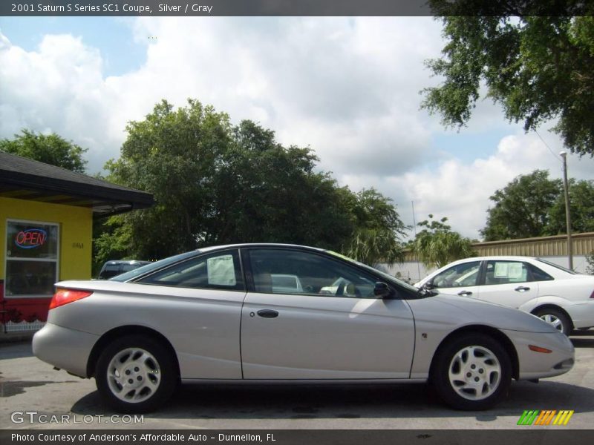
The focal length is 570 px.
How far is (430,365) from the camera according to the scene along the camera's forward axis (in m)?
5.16

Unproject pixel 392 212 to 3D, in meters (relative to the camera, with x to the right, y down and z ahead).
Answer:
(9.42, -0.99, 56.41)

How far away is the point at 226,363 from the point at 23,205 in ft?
31.7

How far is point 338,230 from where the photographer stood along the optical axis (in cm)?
3738

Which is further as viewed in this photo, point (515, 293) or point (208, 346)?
point (515, 293)

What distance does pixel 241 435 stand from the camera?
4465 mm

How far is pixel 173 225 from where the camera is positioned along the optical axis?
125ft

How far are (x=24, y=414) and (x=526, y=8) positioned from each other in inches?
644

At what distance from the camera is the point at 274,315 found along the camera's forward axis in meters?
5.09

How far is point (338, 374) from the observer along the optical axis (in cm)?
509

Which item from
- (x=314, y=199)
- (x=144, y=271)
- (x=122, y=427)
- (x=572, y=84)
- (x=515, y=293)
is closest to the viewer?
(x=122, y=427)

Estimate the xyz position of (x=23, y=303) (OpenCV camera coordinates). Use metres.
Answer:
(-6.13, 1.82, 12.79)

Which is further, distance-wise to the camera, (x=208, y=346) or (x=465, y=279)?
(x=465, y=279)

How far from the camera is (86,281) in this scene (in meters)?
5.46

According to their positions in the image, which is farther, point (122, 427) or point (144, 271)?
point (144, 271)

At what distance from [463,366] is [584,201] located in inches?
2332

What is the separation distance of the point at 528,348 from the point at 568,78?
44.2 feet

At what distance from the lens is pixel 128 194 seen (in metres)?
13.6

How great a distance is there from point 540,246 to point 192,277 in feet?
107

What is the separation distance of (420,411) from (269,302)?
5.57 ft

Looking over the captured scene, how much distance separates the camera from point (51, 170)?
44.8ft

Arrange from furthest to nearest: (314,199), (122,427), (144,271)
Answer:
(314,199), (144,271), (122,427)

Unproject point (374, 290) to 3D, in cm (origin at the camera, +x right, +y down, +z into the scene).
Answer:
(70, 62, 518)
